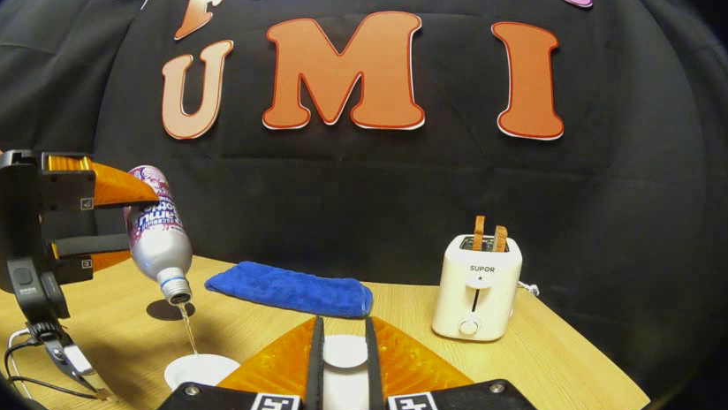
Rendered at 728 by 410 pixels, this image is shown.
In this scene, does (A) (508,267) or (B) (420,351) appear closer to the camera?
(B) (420,351)

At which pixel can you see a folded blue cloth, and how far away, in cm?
(289, 289), 55.3 cm

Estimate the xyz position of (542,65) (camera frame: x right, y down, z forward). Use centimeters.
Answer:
(36.9, -30.9, 42.0)

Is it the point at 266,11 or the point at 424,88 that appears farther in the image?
the point at 266,11

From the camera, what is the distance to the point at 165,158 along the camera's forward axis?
0.723 m

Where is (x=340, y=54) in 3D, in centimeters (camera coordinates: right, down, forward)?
(-4.6, -38.1, 55.1)

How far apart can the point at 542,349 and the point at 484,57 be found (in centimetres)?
59.9

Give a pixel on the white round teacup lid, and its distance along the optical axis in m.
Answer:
(345, 353), 0.117 m

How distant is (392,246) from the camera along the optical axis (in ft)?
2.005

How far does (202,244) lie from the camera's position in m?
0.723

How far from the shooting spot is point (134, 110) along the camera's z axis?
0.742 metres

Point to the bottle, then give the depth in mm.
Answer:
(159, 239), 196 mm

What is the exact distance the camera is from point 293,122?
0.609 meters

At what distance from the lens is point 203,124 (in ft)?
2.203

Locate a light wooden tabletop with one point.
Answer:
[550, 383]

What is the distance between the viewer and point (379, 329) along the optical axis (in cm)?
13.5

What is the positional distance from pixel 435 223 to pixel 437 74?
349mm

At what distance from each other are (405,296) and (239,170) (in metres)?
0.521

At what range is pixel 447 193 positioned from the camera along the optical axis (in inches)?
21.98

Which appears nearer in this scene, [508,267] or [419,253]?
[508,267]

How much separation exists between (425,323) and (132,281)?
0.660 m
